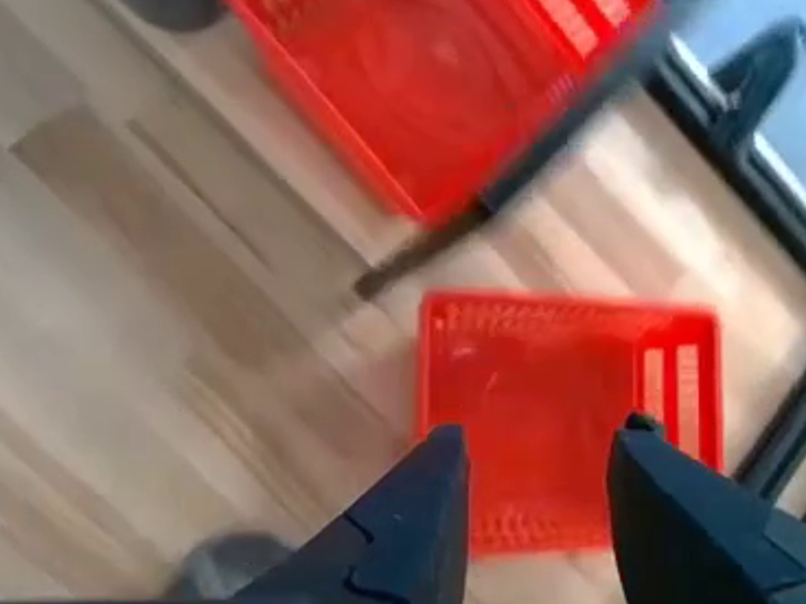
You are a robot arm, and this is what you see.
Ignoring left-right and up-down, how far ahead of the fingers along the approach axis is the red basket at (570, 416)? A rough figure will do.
Roughly 25 centimeters.
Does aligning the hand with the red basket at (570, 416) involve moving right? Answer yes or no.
Yes.
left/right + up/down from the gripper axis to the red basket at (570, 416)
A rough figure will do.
4 centimeters right, then 12 centimeters down.
